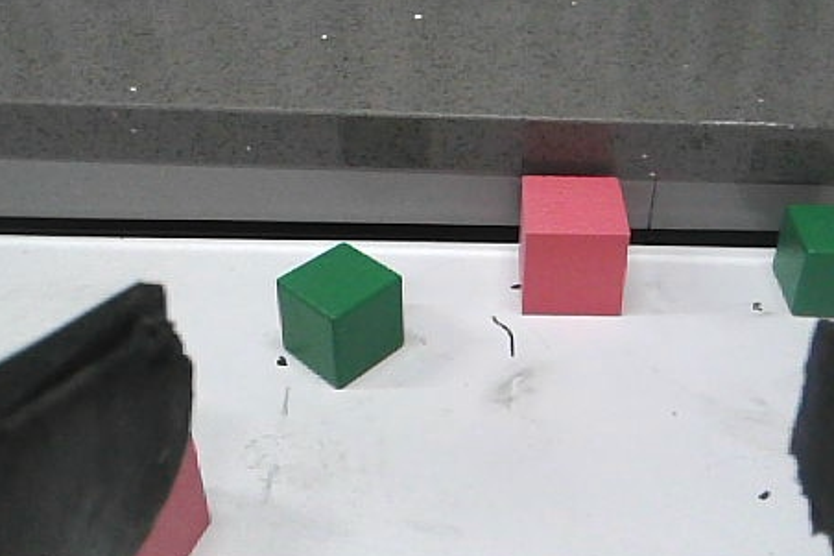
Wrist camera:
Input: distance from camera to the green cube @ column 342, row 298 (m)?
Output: about 0.464m
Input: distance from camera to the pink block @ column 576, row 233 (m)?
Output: about 0.500m
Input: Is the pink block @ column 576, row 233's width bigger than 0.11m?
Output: no
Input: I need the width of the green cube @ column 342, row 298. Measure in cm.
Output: about 7.4cm
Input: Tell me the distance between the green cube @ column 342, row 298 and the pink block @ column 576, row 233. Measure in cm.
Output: about 13.1cm
